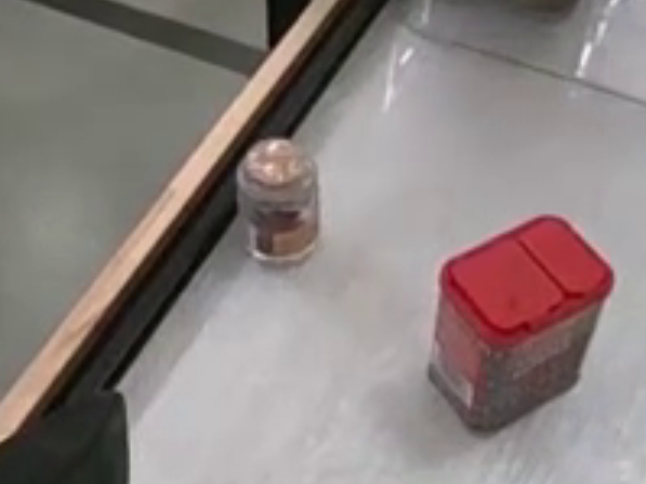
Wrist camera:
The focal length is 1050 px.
The distance from the camera to the spot at pixel 329,50 is 25 inches.
Between the spot at pixel 482,345 and the spot at pixel 300,248, the lens is nearest to the spot at pixel 482,345.
The estimated depth of the spot at pixel 371,37 from the camera is 26 inches.
Of the spot at pixel 21,245 and the spot at pixel 222,264, nearest the camera position is the spot at pixel 222,264.
